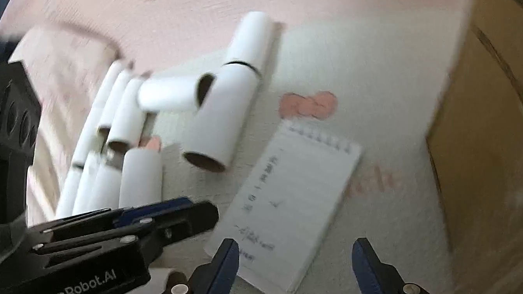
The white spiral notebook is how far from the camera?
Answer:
191 millimeters
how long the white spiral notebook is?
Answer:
135 millimeters
